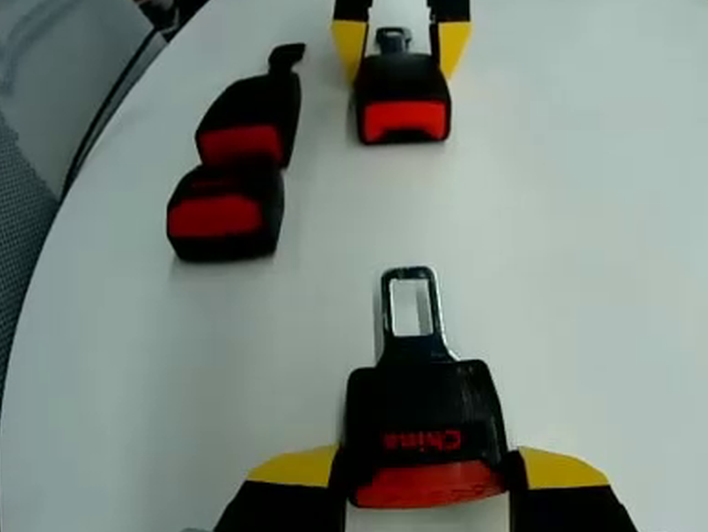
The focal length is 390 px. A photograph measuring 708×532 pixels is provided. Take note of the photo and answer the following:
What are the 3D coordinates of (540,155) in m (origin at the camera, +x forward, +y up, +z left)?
(0.200, 0.065, -0.106)

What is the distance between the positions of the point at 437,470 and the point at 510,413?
1.88 inches

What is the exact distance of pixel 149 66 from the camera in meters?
0.32

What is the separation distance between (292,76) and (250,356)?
16.8 centimetres

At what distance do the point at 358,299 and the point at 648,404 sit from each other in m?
0.13

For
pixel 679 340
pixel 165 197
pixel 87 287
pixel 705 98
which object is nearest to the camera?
pixel 679 340

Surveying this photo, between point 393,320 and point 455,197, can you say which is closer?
point 393,320

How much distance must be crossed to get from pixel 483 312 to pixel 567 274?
47mm

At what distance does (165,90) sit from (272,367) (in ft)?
0.86

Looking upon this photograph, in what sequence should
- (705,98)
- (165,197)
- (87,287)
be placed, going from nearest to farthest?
(87,287)
(165,197)
(705,98)

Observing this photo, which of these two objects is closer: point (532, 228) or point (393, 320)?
point (393, 320)

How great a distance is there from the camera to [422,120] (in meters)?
0.19

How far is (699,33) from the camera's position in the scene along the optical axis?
1.142 ft

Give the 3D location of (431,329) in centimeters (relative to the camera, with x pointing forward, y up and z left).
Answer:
(14.9, -2.5, -3.0)

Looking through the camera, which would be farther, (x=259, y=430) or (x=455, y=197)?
(x=455, y=197)

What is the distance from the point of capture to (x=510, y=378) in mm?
137

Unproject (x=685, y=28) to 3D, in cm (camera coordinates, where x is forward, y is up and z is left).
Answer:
(35.3, 38.0, -49.6)

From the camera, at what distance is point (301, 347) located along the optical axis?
0.15 meters

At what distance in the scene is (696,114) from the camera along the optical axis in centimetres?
22.3

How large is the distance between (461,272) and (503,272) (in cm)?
1.9

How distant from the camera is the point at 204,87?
27.3cm

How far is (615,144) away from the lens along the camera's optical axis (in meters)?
0.20

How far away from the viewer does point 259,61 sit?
0.28 m
